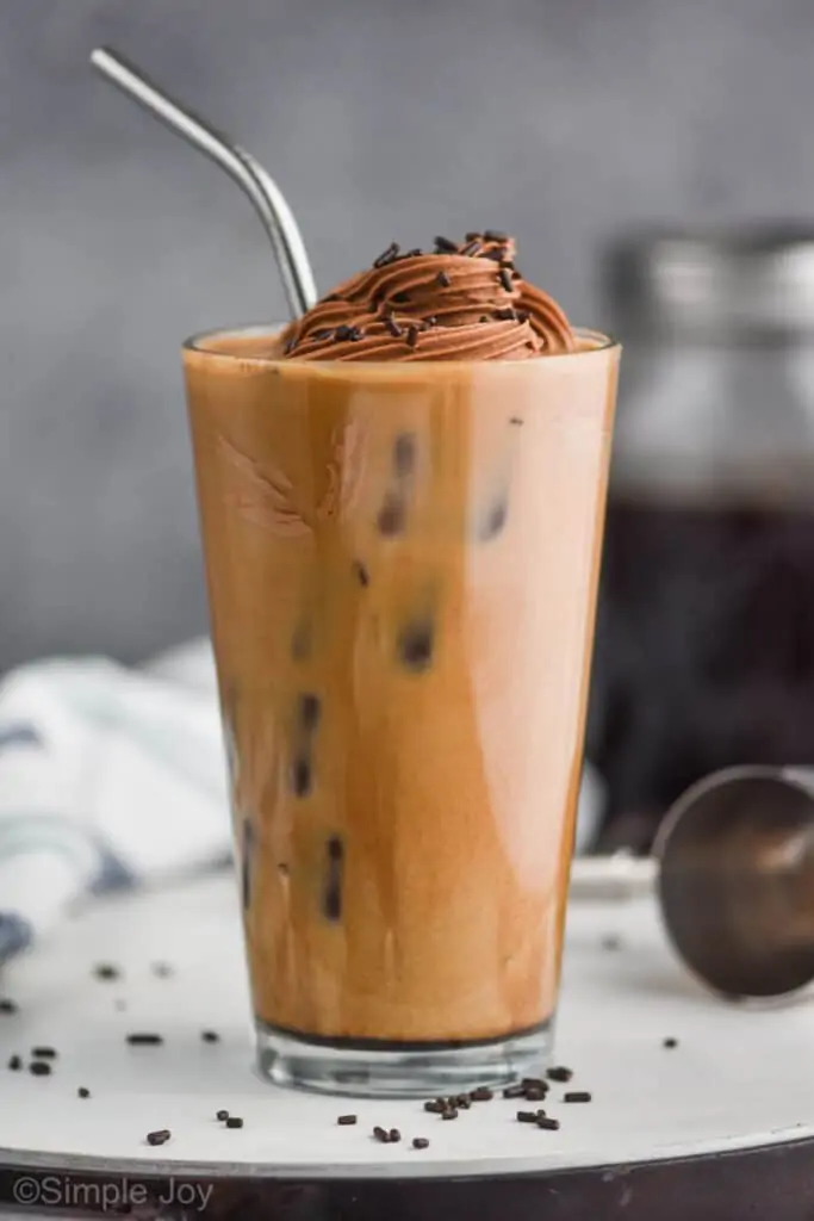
Q1. How long is the iced coffee drink seen at x=404, y=659 in actual size in meters?
A1. It comes to about 0.168 m.

Q2. In the real world, how long is the chocolate whipped cream swirl seen at x=435, y=310 in meters?
A2. I'd guess 0.054 m.

Q3. What's the z-distance of the metal straw seen at x=232, y=166 from the camera in meters?
A3. Estimated at 0.706 m.

Q4. Please work out how wide the iced coffee drink seen at x=404, y=659 is. [meters]
A4. Close to 0.074 m.

Q5. What distance separates the glass rim seen at x=268, y=329 from the metal straw seen at x=232, y=166 in meters?
A5. roughly 0.035 m

Q6. How much distance separates the camera from the iced coffee drink seen at x=404, y=659 in meters?
A6. Its depth is about 0.661 m.

Q7. Let me know the length of the glass base seen at x=399, y=1064. [meters]
A7. 0.059 m end to end.

